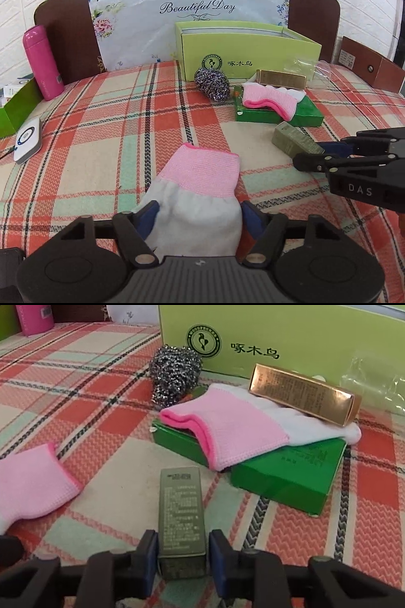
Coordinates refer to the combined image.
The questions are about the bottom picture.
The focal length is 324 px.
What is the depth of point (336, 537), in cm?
16.6
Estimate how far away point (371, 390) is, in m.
0.247
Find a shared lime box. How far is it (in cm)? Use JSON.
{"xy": [302, 335], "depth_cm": 25.0}
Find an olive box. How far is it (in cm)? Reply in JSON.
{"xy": [183, 521], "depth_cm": 14.1}
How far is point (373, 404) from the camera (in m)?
0.255
